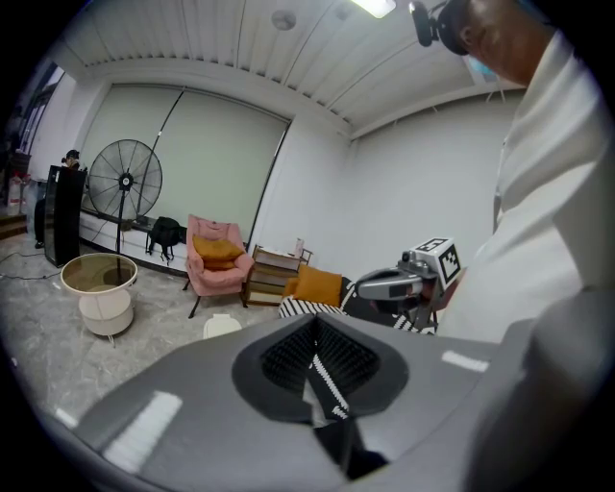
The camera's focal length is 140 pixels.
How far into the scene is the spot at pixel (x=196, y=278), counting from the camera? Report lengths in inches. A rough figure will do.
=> 43
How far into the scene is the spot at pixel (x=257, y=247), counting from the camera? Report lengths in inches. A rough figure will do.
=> 65
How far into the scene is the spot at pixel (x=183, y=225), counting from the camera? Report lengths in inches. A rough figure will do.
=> 63
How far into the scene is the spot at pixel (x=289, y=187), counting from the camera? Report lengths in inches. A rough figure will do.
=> 76
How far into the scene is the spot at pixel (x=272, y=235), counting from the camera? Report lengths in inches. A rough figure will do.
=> 76
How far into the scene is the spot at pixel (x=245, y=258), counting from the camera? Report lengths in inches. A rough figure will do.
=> 59
